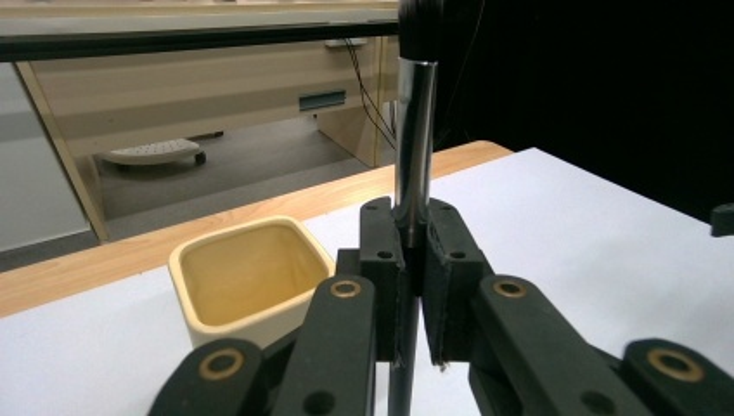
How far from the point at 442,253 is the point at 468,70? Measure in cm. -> ~149.4 centimeters
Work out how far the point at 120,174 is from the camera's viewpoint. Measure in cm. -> ~171.5 centimeters
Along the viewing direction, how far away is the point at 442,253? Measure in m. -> ~0.083 meters
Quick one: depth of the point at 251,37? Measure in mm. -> ~983 millimeters
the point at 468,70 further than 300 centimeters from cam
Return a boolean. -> False
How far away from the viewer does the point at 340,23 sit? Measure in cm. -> ~111.7 centimeters
